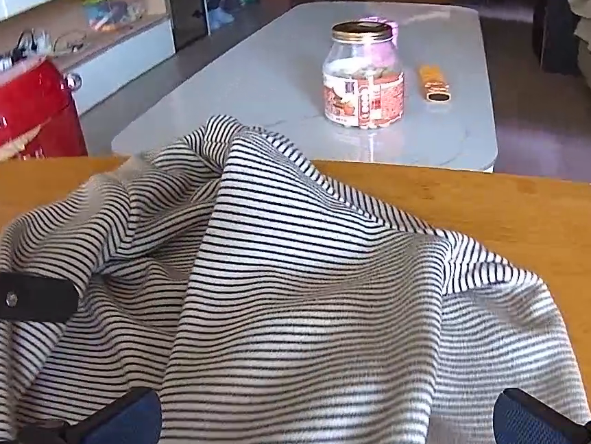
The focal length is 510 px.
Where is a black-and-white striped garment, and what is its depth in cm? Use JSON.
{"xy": [328, 349], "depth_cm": 20.1}
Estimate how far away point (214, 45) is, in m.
2.676
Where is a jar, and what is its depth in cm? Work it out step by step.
Position in the image: (363, 70)
Opposite edges: (323, 74), (403, 74)
Span in the image = 403 - 323 = 80 px
Physical span ≈ 11.3 cm
Depth = focal length · physical span / span in the image = 510 · 11.3 / 80 = 72.0 cm
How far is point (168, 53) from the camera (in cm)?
252.8
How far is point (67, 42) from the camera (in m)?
2.099
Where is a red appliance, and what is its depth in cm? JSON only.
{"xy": [20, 114], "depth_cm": 64.8}
